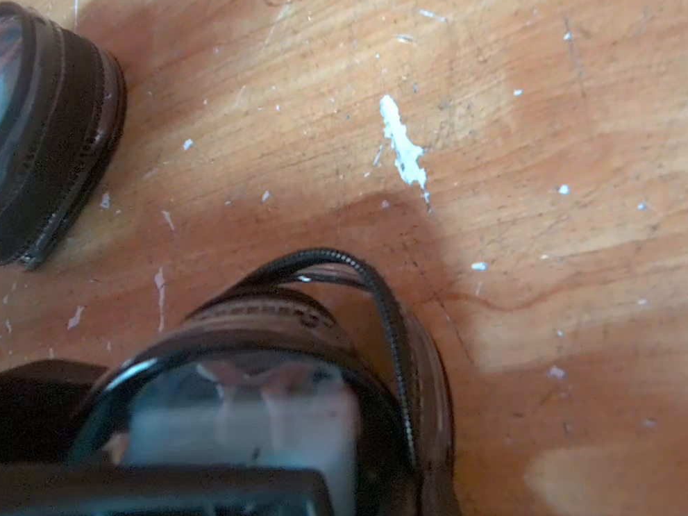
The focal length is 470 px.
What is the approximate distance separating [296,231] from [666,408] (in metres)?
0.102

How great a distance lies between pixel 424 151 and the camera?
0.118 meters

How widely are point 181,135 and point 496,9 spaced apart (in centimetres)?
12.3

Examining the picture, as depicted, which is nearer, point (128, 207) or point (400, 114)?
point (400, 114)

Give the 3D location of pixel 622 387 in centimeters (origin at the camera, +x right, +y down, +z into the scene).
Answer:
(5.4, 2.4, 8.5)

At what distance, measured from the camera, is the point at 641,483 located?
0.267ft

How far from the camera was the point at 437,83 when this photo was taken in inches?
4.65

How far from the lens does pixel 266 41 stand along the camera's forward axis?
16.2 cm

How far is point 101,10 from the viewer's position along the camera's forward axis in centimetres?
23.6

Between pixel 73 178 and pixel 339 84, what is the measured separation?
124mm

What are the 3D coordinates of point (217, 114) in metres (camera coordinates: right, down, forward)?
(-0.043, -0.048, 0.173)

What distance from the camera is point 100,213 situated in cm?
21.0

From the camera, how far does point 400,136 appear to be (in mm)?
124

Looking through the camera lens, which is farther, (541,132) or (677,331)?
(541,132)

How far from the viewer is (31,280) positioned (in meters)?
0.236

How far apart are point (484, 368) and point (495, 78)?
0.065 m

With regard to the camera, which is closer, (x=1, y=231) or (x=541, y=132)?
(x=541, y=132)
